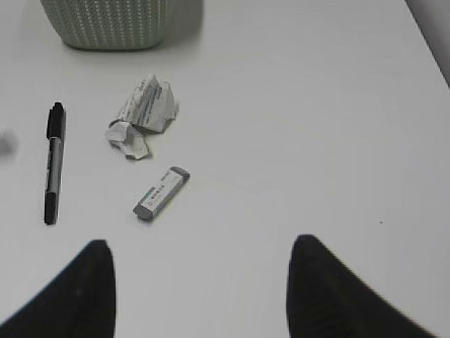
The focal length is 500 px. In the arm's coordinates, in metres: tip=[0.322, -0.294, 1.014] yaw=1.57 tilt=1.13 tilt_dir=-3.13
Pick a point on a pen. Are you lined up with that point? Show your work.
Pen: at (57, 115)
Spot straight below the gripper: below the picture
Error right in the picture ≈ -0.138 m
Error up in the picture ≈ 0.294 m
Picture right, in the arm's axes = (cos(yaw), sin(yaw)) = (cos(1.57), sin(1.57)) = (0.001, 1.000)
Picture up, in the arm's axes = (-sin(yaw), cos(yaw)) = (-1.000, 0.001)
Move = error right × picture right + error up × picture up = -0.138 × (0.001, 1.000) + 0.294 × (-1.000, 0.001) = (-0.294, -0.138) m
Target = tip + move = (0.322, -0.294) + (-0.294, -0.138) = (0.028, -0.432) m
Distance to move = √((-0.294)² + (-0.138)²) = 0.325 m
Lined up (within 0.02 m)? 0.325 ≥ 0.02, so no
